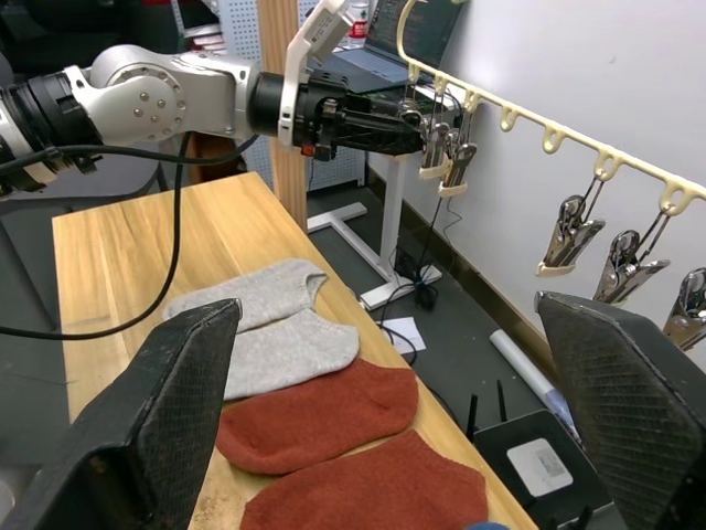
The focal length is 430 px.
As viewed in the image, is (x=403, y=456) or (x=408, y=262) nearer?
(x=403, y=456)

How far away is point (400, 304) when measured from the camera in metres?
1.393

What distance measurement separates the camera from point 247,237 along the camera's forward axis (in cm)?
56.2

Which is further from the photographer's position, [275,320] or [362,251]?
[362,251]

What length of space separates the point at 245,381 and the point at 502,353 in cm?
102.2

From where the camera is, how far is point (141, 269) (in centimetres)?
50.9

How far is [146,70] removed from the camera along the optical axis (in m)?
0.281

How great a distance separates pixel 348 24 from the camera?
1.035 feet

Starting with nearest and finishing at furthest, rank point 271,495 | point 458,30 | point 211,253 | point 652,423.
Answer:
1. point 652,423
2. point 271,495
3. point 211,253
4. point 458,30

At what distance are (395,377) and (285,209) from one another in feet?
1.103

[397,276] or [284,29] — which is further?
[397,276]

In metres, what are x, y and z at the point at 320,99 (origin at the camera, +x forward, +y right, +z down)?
(0.324, -0.025, -0.122)

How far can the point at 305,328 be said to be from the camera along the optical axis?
0.439m

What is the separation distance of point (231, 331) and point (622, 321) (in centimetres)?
8.0

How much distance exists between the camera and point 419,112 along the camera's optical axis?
0.358 metres

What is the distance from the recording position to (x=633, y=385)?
0.229 ft

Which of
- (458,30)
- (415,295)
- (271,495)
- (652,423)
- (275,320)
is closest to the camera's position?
(652,423)

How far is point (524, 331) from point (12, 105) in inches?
49.03

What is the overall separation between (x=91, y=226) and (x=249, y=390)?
358mm

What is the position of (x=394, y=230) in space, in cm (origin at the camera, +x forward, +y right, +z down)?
(133.6, 12.5, -9.6)

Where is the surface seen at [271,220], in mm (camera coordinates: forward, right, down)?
(593, -113, -56)

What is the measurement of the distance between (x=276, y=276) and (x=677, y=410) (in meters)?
0.455

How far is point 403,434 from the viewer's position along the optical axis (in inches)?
14.10
